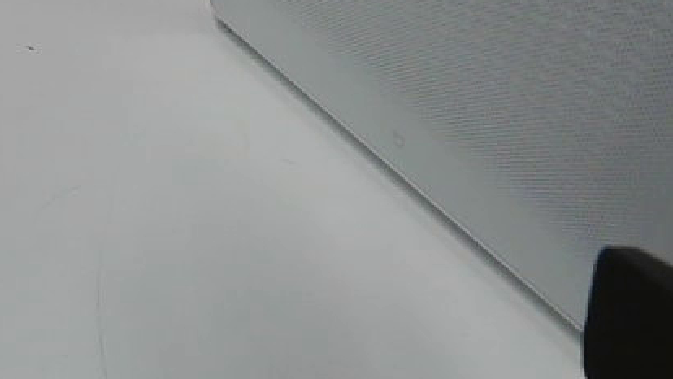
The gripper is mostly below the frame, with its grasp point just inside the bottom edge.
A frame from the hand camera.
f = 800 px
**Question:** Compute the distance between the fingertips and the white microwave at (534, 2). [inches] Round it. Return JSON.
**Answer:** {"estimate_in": 9}

